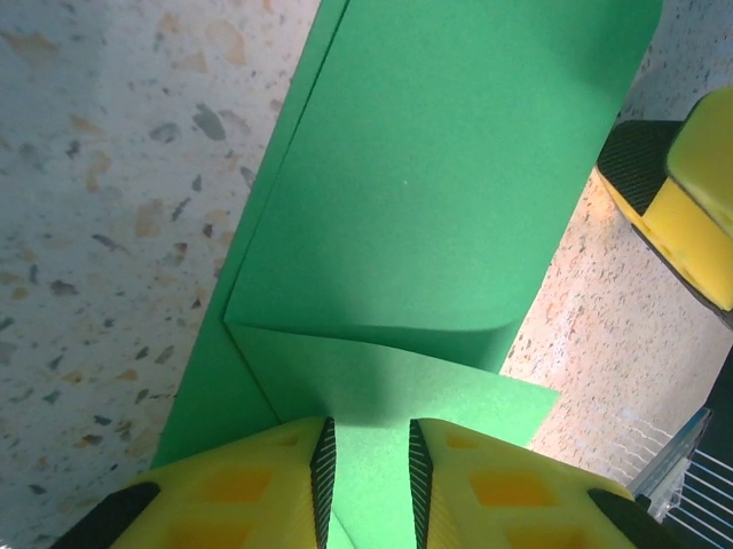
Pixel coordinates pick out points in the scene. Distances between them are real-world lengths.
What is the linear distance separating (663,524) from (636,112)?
0.690 m

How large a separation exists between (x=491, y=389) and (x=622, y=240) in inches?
3.39

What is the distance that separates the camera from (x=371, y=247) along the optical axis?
0.277 ft

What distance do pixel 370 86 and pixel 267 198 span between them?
0.99 inches

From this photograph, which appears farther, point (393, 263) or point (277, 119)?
point (393, 263)

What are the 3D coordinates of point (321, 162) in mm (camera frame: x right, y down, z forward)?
(-7, -18, 72)

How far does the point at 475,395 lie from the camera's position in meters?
0.125

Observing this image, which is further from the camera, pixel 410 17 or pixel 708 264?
pixel 708 264

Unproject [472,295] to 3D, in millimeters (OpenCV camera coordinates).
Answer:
(27, 5, 112)

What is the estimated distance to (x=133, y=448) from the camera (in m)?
0.069

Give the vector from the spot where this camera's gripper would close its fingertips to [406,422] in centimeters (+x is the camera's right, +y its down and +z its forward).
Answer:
(0.9, 0.3, 1.7)

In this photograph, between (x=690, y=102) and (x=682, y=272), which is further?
(x=690, y=102)

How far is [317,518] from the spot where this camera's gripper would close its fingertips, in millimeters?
23

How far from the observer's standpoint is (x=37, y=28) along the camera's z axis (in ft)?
0.149

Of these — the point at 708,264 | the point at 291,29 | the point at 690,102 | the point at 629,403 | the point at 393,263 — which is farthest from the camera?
the point at 629,403

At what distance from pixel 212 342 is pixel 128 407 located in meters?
0.015

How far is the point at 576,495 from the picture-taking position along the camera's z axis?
0.198 feet

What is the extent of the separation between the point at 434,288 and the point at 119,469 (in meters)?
0.068

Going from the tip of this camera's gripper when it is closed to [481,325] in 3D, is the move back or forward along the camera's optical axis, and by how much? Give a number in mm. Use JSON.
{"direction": "forward", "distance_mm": 27}

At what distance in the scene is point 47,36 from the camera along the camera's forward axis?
4.6 centimetres

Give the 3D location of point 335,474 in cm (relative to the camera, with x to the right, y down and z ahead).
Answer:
(-0.7, 4.6, 10.1)

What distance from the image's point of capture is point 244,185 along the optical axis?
65 mm

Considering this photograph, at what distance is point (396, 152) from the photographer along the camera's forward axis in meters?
0.080

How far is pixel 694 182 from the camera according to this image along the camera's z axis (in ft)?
0.248

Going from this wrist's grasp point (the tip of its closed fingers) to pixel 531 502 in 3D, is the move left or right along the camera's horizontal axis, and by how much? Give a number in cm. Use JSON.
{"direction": "right", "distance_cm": 2.1}

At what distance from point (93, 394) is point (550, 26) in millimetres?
110

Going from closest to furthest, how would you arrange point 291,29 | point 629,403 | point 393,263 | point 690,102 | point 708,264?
point 291,29
point 393,263
point 708,264
point 690,102
point 629,403
